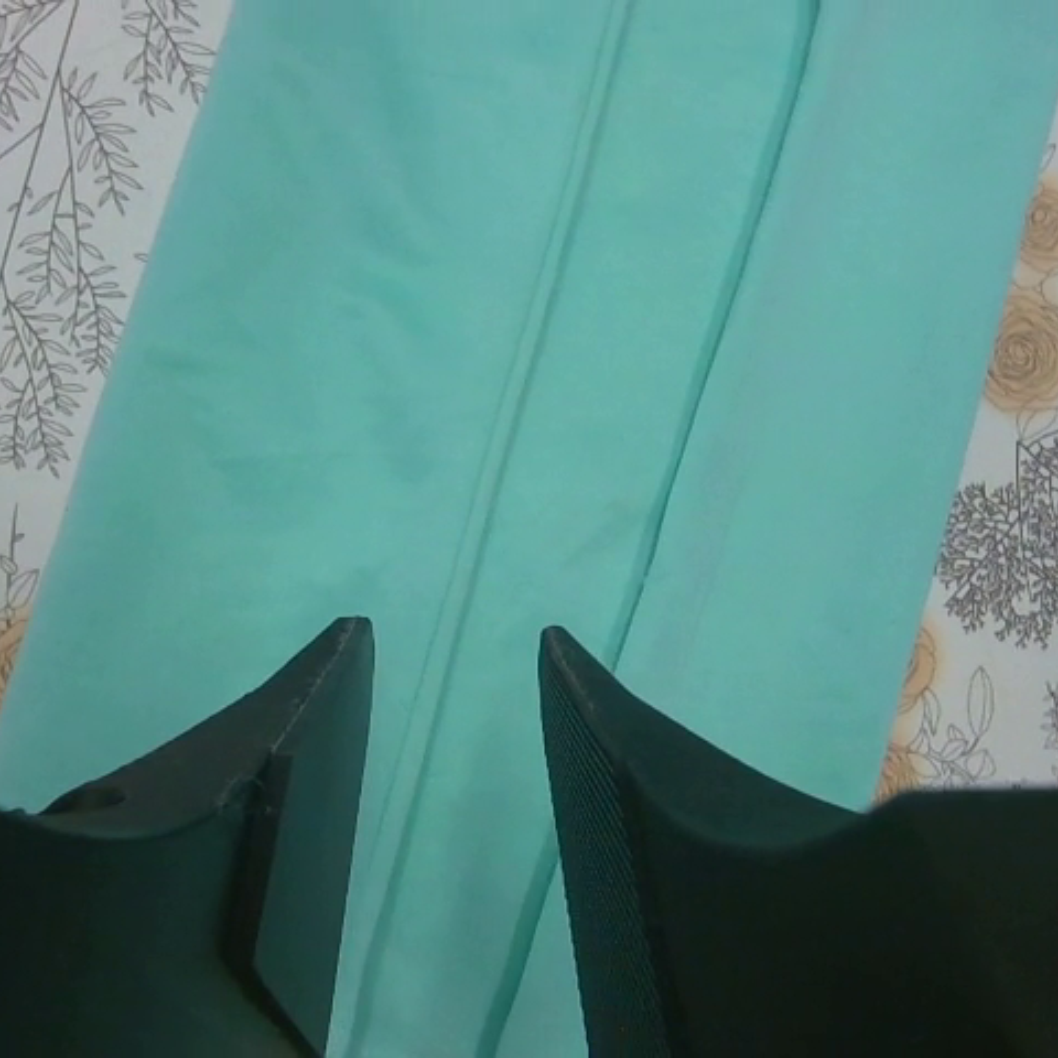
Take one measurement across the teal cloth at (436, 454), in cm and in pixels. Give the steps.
True size ~ 24.5 cm
Endpoints: (118, 368), (924, 587)
Size in the image = sqrt((924 - 118)**2 + (587 - 368)**2) = 835 px
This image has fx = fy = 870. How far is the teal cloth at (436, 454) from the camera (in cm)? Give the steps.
Depth = focal length * true size / size in the image = 870 * 24.5 / 835 = 25.5 cm
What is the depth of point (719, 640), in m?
0.252
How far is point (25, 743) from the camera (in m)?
0.232
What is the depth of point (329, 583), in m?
0.242
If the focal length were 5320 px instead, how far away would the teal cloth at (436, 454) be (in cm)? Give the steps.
Depth = focal length * true size / size in the image = 5320 * 24.5 / 835 = 156.1 cm
